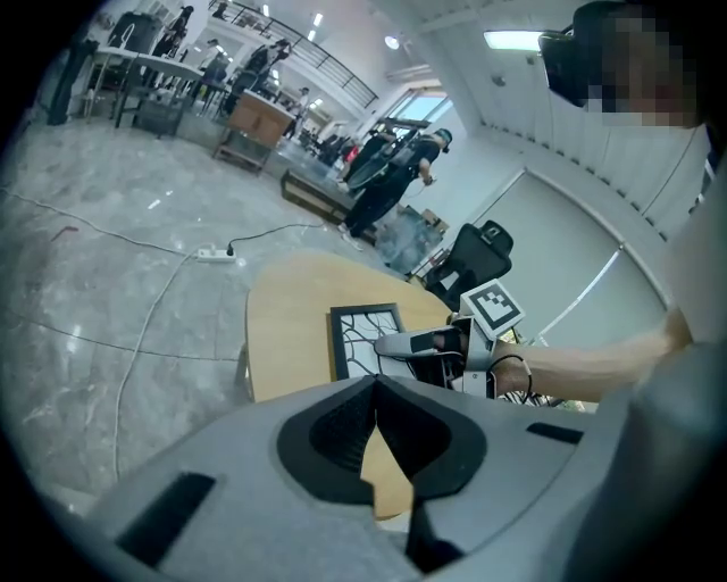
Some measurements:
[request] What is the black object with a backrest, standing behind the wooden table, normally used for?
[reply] Sitting on
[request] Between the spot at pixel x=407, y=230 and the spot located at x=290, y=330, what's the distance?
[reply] approximately 214.4cm
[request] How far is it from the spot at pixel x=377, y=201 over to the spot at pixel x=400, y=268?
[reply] approximately 99.9cm
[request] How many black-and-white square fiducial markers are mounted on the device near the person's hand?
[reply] One
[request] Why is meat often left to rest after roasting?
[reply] Resting lets the juices settle back through the meat, so less is lost when it is carved.
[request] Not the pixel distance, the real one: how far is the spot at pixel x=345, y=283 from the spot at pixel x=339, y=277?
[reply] approximately 1.9cm
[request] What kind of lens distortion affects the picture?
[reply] Fisheye distortion, with dark rounded corners
